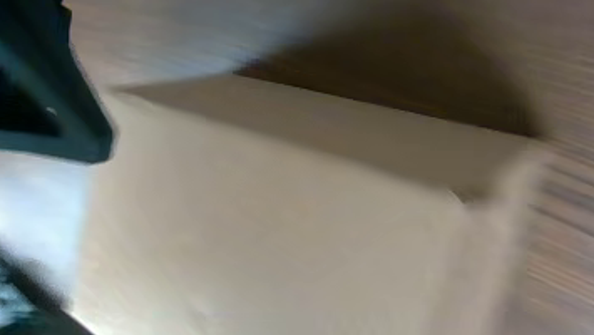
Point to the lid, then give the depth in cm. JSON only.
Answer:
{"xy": [307, 252], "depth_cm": 22.1}

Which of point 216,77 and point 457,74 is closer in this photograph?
point 457,74

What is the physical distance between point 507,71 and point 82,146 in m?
0.192

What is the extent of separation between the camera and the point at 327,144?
8.88 inches

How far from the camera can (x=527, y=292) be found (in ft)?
0.934

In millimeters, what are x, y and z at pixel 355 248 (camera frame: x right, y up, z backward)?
(21, -30, -208)

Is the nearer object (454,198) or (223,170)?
(454,198)

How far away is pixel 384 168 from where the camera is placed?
20.7 centimetres

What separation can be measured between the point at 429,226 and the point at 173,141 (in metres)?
0.123

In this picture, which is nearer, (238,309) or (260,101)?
(238,309)

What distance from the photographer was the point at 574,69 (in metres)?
0.254

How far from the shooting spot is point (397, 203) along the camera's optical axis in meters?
0.197

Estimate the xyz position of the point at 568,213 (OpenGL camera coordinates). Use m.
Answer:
(0.120, -0.021, -0.268)

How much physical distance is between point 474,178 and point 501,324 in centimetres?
12.2

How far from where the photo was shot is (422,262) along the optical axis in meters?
0.196

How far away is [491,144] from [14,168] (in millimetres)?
505

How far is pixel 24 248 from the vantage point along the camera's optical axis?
589 millimetres

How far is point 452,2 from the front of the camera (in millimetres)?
274
